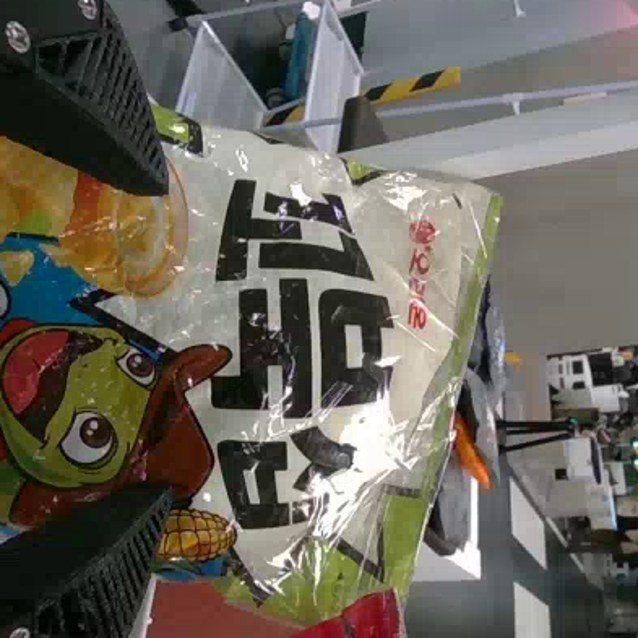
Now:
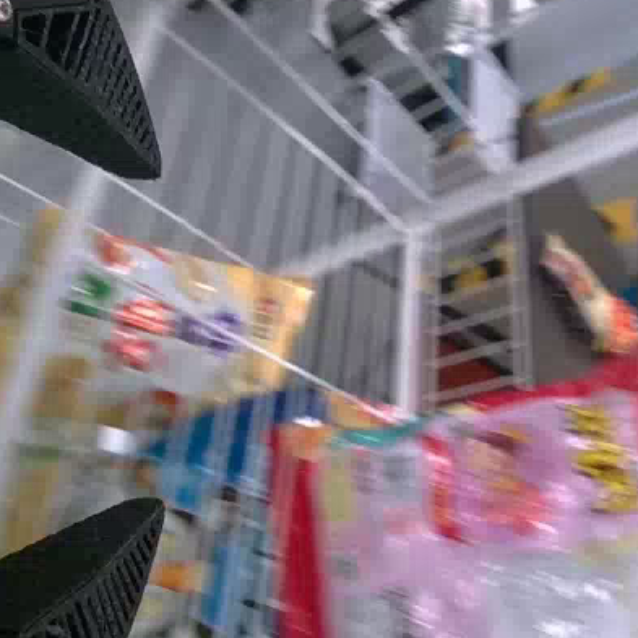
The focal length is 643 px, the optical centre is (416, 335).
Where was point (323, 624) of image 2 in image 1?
out of view
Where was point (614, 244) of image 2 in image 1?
hidden
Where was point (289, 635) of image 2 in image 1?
out of view
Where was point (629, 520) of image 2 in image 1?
out of view
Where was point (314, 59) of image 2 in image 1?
out of view
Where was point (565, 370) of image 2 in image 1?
hidden
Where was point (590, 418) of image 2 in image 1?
out of view
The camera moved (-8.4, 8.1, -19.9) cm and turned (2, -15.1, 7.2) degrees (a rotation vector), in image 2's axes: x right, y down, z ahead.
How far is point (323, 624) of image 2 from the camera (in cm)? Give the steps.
Same point in image 1: out of view, so can't triangulate
Depth by eye ≈ 31.0 cm
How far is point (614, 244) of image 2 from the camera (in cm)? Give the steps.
Same point in image 1: hidden, so can't triangulate
Depth by eye ≈ 187.4 cm
